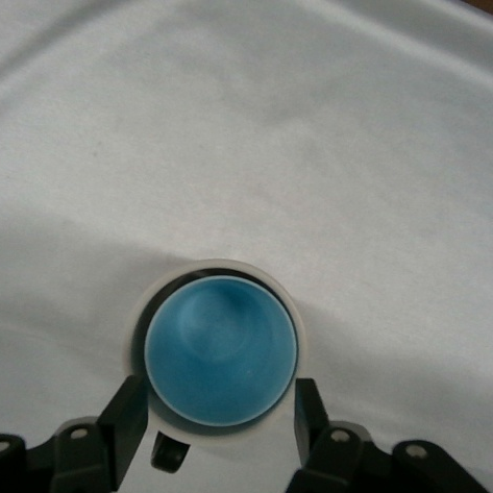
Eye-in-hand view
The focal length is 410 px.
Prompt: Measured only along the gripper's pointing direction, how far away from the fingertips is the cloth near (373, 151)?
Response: About 150 millimetres.

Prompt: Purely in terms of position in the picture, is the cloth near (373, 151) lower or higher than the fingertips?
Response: Higher.

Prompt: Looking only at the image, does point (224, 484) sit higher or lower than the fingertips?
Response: Lower.

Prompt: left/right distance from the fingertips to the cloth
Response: Right by 106 millimetres.

